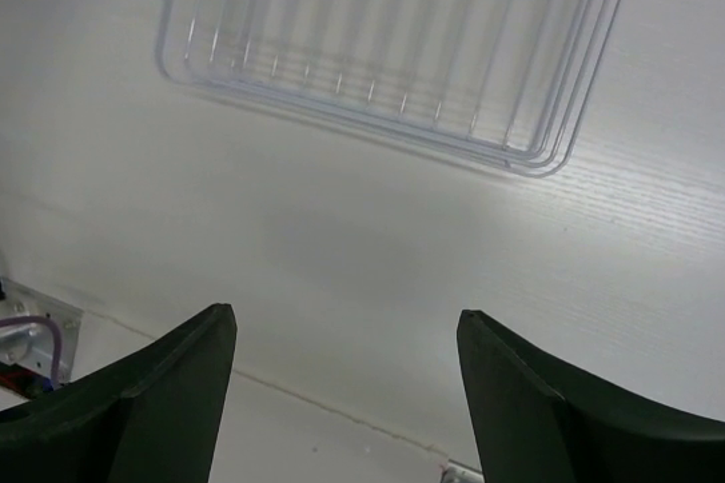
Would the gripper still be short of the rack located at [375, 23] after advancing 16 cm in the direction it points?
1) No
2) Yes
2)
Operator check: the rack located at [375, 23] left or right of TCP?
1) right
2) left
1)
